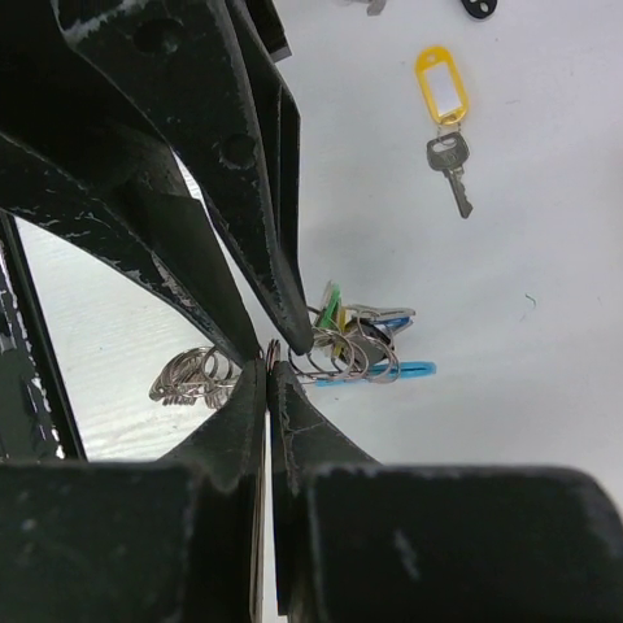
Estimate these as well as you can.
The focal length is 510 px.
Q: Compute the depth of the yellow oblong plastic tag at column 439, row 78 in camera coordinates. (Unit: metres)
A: Around 0.307 metres.
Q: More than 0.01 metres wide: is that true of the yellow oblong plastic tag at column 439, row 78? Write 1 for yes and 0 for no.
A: 1
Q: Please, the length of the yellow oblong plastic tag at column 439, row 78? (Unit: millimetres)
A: Around 49 millimetres.
